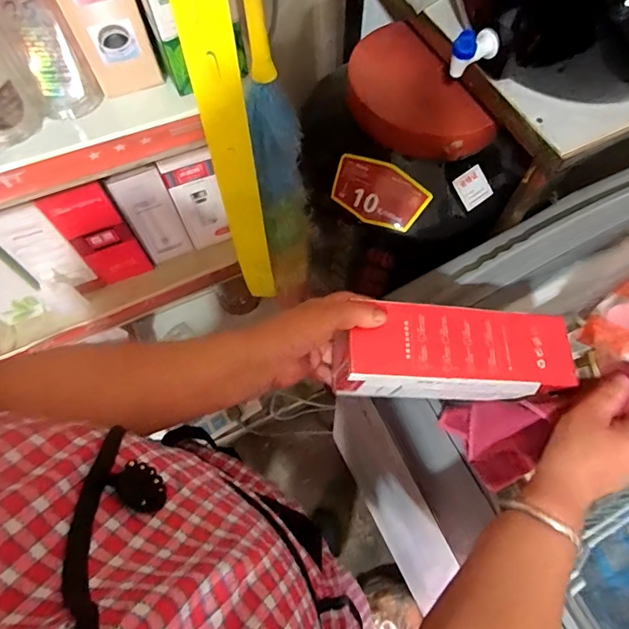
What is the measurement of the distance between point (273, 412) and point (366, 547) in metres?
0.417

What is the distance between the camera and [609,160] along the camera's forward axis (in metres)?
0.656

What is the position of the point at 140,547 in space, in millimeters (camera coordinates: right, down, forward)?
(-80, 106, 224)

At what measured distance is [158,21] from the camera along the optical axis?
1.342ft

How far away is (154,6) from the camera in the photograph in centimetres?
39.8

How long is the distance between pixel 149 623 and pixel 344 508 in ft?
3.403

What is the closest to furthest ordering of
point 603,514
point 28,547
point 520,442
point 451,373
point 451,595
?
point 28,547 < point 451,595 < point 451,373 < point 520,442 < point 603,514

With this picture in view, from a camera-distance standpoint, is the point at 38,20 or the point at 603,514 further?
the point at 603,514

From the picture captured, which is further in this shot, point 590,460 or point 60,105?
point 60,105

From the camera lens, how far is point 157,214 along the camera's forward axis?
0.651 meters

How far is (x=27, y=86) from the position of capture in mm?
487

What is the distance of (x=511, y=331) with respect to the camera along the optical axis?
16.05 inches

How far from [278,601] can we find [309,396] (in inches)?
39.27

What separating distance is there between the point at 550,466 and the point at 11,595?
0.344 m

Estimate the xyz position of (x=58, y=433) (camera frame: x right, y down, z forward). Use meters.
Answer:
(-0.131, 0.060, 0.250)

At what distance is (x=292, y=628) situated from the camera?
0.224 m

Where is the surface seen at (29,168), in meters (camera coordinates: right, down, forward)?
(-0.262, -0.138, 0.439)

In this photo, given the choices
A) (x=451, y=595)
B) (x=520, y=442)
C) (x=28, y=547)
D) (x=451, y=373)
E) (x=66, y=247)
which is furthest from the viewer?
(x=66, y=247)

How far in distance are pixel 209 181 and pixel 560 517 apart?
554 millimetres

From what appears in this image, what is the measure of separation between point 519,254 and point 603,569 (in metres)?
0.443

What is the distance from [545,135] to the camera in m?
0.493

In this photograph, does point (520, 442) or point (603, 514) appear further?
point (603, 514)

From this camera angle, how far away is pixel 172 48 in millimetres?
435
